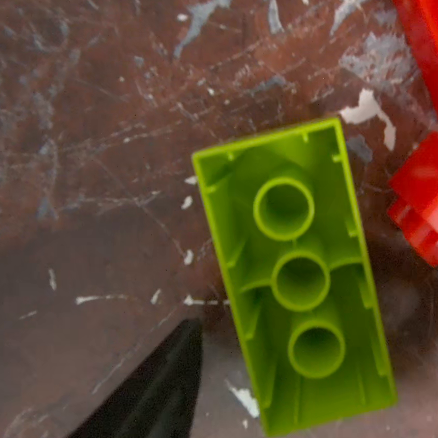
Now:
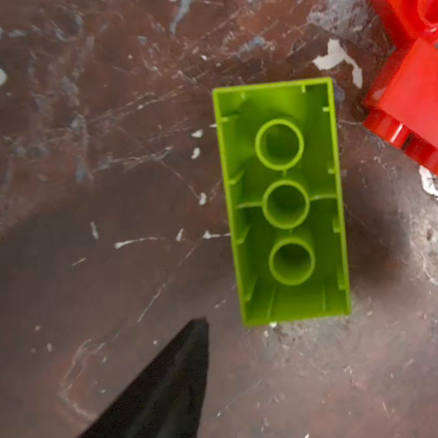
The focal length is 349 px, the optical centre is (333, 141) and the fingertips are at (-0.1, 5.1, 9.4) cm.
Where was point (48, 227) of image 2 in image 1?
out of view
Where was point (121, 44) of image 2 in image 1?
[112, 63]
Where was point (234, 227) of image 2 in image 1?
[238, 315]
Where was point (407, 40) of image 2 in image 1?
out of view
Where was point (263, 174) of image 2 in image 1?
[267, 249]
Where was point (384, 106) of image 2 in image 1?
[427, 216]
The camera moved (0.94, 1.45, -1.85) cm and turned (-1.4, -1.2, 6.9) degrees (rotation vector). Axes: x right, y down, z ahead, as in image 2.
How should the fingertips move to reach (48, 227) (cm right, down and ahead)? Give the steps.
Same point in image 1: out of view, so can't triangulate
Depth ≈ 11.7 cm
Right of the camera ≈ -9.6 cm
Down from the camera ≈ 2.7 cm
Offset = (right, down, depth) - fingertips = (-9.6, 2.7, 11.7) - (-0.1, 5.1, 9.4) = (-9.5, -2.4, 2.3) cm
Between the fingers? no
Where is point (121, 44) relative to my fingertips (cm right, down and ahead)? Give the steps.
Same point in image 1: (112, 63)
Lens distortion: small
With the camera's turn undone = (112, 63) rotated by (1.4, 1.2, -6.9) degrees = (113, 82)
Disparity in y = 82 - 44 = 38 px
Pixels from centre = 82 - 141 = -59 px
Depth = (focal length · move down - pixels from centre · move ahead) / disparity = (349 · 1.45 - (-59) · (-1.85)) / 38 = (506.05 - 109.15) / 38 = 396.9 / 38 = 10.4 cm
Right of the camera ≈ -6.3 cm
Down from the camera ≈ -2.7 cm
Offset = (right, down, depth) - fingertips = (-6.3, -2.7, 10.4) - (-0.1, 5.1, 9.4) = (-6.2, -7.8, 1.0) cm
Between the fingers? no
